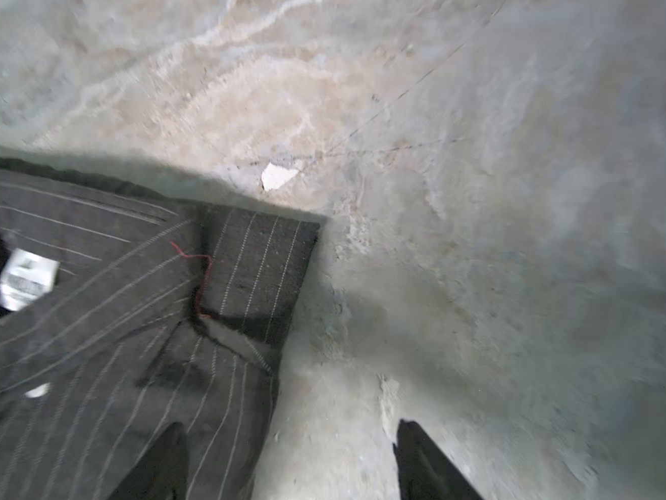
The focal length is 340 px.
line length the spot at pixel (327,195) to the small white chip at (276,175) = 3.1 cm.
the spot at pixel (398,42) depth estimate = 19.8 cm.
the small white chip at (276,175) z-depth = 18.9 cm.
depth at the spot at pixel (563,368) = 16.2 cm.
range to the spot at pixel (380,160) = 18.6 cm.
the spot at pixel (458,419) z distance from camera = 16.1 cm.
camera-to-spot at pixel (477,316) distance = 16.9 cm.
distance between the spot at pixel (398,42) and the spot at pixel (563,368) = 17.4 cm.
